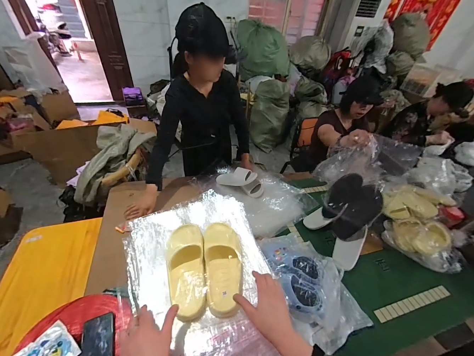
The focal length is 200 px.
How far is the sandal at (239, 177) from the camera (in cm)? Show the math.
Edges: (217, 177), (257, 177)
Real span ≈ 22.7 cm
Span in the image = 257 - 217 = 40 px
Depth = focal length × real span / span in the image = 200 × 22.7 / 40 = 113.5 cm
